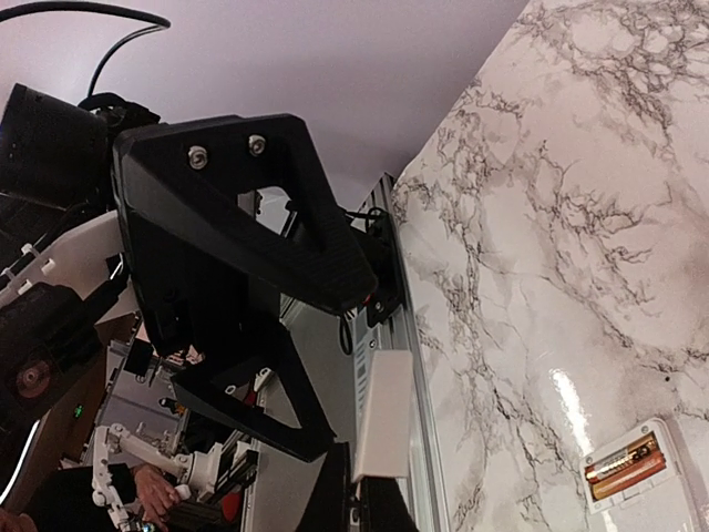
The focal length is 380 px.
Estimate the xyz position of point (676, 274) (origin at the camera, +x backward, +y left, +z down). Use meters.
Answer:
(-0.163, -0.190, 0.006)

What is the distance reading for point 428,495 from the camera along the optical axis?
0.887ft

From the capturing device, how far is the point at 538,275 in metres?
0.270

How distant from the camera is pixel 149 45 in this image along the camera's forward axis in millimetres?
516

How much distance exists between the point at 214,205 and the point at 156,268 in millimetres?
53

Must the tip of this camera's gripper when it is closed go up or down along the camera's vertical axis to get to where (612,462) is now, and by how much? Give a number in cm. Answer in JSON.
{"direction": "down", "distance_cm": 5.2}

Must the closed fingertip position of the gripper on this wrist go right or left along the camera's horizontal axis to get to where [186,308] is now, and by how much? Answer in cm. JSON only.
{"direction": "left", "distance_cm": 7.1}

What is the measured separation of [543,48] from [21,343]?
1.682 ft

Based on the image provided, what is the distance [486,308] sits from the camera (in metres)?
0.311

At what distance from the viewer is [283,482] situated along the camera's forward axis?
536mm

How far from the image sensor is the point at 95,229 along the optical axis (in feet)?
0.406

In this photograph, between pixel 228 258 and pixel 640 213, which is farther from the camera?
pixel 640 213

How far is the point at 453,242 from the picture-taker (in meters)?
0.399

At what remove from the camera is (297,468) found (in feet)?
1.686

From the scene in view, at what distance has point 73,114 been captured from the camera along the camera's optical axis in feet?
0.472

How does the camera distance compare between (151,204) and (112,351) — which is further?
(112,351)

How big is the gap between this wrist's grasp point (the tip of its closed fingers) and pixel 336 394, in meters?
0.433

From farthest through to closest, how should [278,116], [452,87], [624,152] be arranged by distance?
[452,87]
[624,152]
[278,116]

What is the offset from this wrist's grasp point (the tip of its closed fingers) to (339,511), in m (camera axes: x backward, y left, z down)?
(0.031, 0.003, -0.004)

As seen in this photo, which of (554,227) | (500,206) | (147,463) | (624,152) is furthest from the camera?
(147,463)

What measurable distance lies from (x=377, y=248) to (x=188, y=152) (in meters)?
0.419

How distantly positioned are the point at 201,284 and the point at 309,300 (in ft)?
0.283

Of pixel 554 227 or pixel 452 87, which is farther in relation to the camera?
pixel 452 87

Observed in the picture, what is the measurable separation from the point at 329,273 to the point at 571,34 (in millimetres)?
423

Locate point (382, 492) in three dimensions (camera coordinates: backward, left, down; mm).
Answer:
(-68, -8, 46)

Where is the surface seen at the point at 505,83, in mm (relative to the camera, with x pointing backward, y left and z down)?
(-415, -201, -225)

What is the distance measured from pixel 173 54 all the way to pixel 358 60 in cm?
31.1
